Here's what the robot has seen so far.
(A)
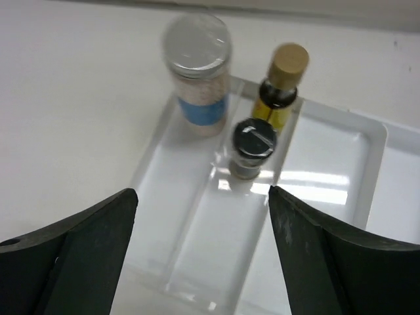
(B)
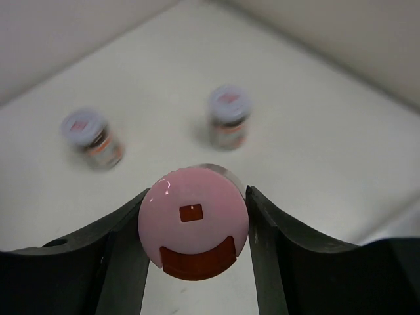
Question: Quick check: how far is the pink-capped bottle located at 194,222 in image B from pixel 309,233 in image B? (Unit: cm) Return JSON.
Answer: {"result_cm": 4.6}

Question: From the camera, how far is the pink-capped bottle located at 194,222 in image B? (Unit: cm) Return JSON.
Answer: {"result_cm": 10.6}

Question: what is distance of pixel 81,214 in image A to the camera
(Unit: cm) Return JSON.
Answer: {"result_cm": 10.2}

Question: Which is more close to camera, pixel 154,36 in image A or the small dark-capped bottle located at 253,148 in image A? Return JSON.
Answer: {"result": "small dark-capped bottle located at 253,148 in image A"}

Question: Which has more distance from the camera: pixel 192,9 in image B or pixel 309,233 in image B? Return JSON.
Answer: {"result": "pixel 192,9 in image B"}

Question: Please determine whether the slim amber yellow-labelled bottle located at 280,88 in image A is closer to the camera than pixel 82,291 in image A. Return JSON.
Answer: {"result": false}

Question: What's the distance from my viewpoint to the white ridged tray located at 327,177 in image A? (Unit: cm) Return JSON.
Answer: {"result_cm": 32.4}

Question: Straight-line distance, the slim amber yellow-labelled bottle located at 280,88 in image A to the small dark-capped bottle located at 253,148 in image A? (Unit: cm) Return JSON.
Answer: {"result_cm": 5.6}

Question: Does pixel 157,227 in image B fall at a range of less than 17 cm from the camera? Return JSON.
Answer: {"result": true}

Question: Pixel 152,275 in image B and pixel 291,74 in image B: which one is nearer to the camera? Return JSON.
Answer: {"result": "pixel 152,275 in image B"}

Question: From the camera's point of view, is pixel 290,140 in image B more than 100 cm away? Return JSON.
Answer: {"result": false}

